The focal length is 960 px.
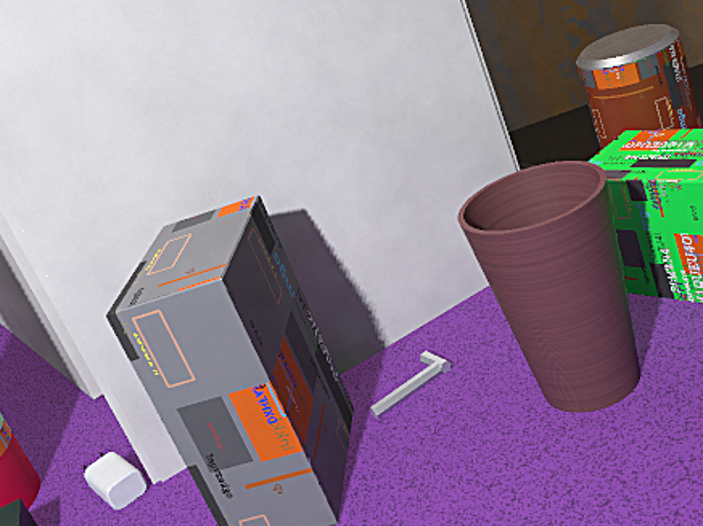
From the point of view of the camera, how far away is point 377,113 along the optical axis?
0.588 metres

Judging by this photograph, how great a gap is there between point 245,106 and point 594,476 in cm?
27.8

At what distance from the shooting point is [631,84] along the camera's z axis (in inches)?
23.06

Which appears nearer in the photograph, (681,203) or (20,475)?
(681,203)

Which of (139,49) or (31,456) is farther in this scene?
(31,456)

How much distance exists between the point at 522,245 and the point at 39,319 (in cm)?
42.4

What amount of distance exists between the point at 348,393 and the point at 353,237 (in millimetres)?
97

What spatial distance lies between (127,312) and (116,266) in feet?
0.350

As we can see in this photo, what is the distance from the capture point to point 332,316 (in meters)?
0.607

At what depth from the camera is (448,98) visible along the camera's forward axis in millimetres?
606

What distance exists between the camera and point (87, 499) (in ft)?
1.966

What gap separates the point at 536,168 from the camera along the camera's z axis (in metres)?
0.498

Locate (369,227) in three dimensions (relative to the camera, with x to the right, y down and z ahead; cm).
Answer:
(1.1, -2.2, 60.3)

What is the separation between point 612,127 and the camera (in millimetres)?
609

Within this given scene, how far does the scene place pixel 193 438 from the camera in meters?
0.470

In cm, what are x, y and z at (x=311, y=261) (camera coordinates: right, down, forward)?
(-2.5, -0.1, 59.2)
